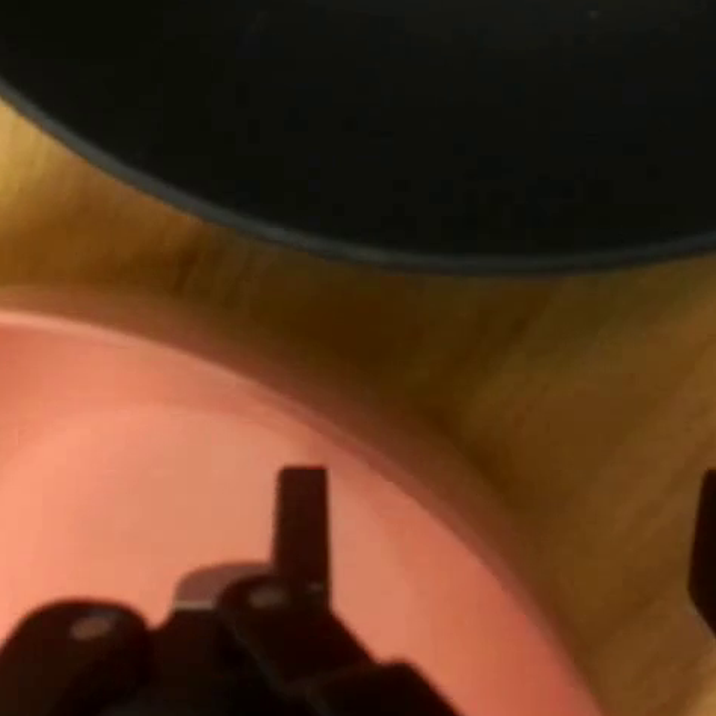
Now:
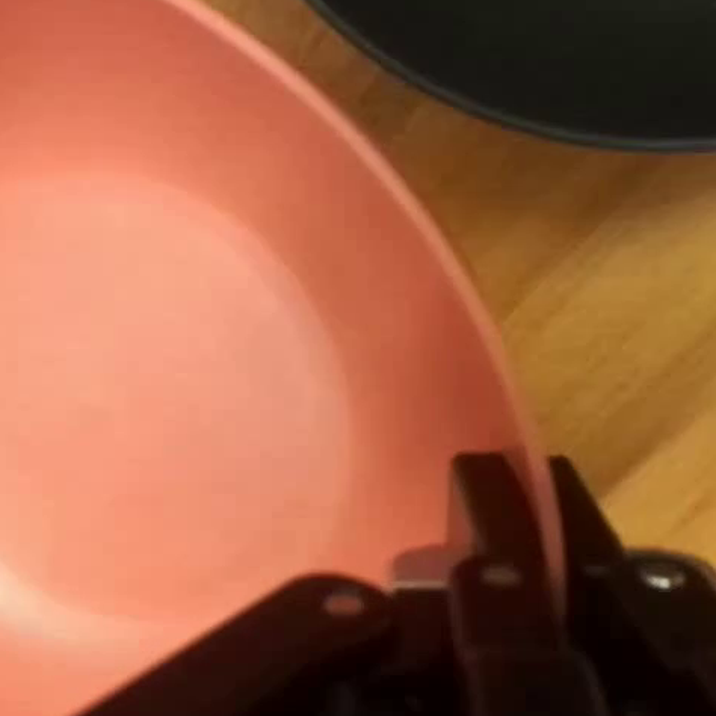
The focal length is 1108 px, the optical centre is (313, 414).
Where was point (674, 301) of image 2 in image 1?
out of view
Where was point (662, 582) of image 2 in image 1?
on the gripper
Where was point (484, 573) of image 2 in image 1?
on the gripper
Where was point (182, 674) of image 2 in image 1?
on the gripper
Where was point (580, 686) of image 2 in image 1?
on the gripper
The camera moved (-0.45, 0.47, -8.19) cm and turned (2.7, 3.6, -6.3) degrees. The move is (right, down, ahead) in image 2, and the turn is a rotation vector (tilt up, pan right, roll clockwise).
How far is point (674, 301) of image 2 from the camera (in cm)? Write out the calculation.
Same point in image 1: out of view, so can't triangulate
Depth ≈ 25.5 cm
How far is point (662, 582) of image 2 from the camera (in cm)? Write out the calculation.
Same point in image 1: it moves with the camera, so can't triangulate
Depth ≈ 12.7 cm
